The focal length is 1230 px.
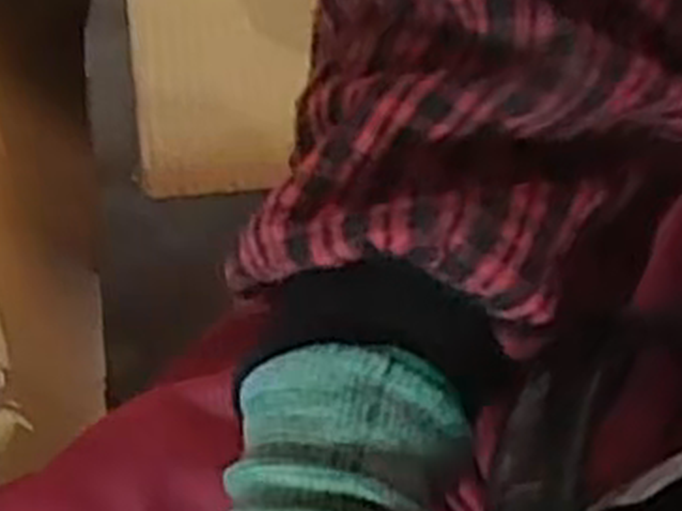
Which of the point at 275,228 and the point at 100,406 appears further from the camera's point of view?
the point at 100,406

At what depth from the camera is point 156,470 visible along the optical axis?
454 millimetres

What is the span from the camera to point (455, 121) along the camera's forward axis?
28.5 cm

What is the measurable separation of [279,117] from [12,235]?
194 millimetres

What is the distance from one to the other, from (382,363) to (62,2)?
2.315ft

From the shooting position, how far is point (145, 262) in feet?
4.312

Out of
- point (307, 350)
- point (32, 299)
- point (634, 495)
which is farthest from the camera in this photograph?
point (32, 299)

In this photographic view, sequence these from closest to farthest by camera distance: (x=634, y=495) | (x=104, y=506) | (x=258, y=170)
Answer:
(x=634, y=495) → (x=104, y=506) → (x=258, y=170)

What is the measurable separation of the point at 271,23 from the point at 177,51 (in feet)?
0.172

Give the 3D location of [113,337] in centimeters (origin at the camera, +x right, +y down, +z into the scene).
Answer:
(-24.5, 8.8, 130.9)

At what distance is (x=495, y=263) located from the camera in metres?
0.272

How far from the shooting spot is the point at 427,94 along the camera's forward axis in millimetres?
285

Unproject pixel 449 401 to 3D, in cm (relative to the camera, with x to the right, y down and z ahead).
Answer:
(2.4, 3.2, 27.6)

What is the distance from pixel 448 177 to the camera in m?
0.293

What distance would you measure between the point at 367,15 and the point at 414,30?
0.019 metres

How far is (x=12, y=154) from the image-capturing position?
0.748 metres

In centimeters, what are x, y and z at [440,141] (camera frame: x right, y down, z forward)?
(2.2, -2.6, 28.7)

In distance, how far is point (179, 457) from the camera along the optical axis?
46.0 cm

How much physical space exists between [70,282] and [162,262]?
0.525 metres

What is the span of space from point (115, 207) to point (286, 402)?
42.21 inches

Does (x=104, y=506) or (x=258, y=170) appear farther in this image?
(x=258, y=170)

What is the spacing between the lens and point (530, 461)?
281 millimetres

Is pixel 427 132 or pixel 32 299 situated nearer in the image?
pixel 427 132
